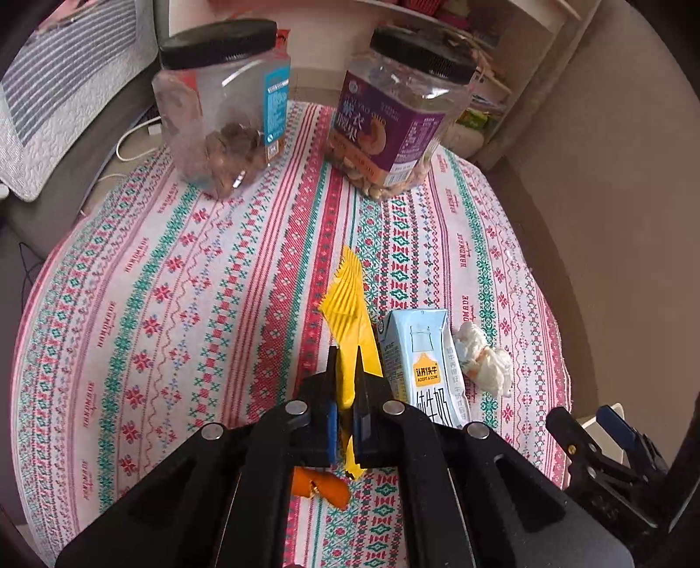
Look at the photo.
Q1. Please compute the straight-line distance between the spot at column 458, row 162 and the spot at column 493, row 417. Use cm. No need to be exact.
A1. 34 cm

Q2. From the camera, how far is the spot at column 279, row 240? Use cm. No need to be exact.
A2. 22 cm

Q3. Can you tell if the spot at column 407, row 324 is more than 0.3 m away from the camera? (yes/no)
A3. no

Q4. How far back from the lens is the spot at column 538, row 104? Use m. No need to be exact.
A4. 0.50 m

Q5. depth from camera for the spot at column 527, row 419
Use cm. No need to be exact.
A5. 20 cm

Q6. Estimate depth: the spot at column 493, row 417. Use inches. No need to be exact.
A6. 7 in

